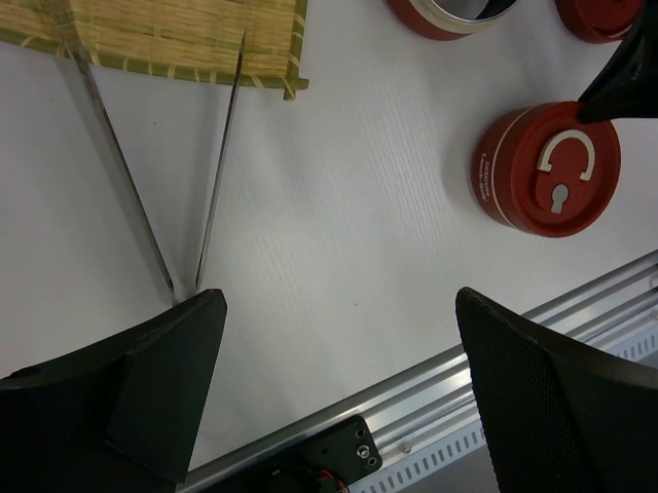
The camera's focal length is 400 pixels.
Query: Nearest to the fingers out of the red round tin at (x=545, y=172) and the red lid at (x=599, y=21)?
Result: red round tin
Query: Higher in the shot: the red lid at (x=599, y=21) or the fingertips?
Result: the red lid at (x=599, y=21)
